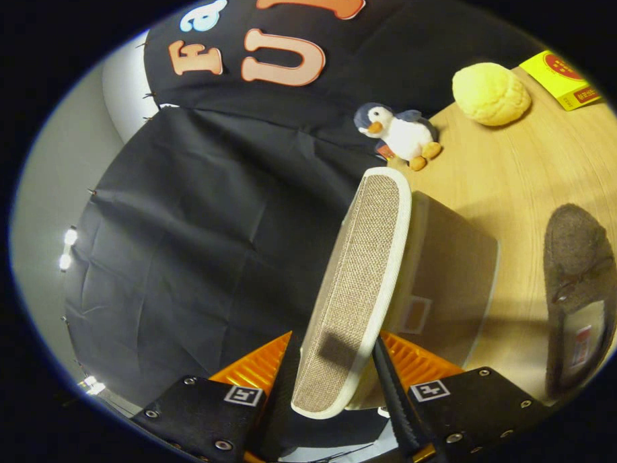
the box at x=455, y=287 distance from lens = 187 millimetres
closer to camera (the spot at x=414, y=176 vs the toy penguin at x=400, y=132) = The toy penguin at x=400, y=132
the spot at x=267, y=293 camera distance = 812 millimetres
deeper of the spot at x=487, y=210 and the spot at x=328, y=87 = The spot at x=328, y=87
Euclidean distance the toy penguin at x=400, y=132 to the box at x=455, y=287 = 434 millimetres
farther of the spot at x=484, y=111 and the spot at x=193, y=241 = The spot at x=193, y=241
lens-to-spot at x=243, y=326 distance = 769 millimetres
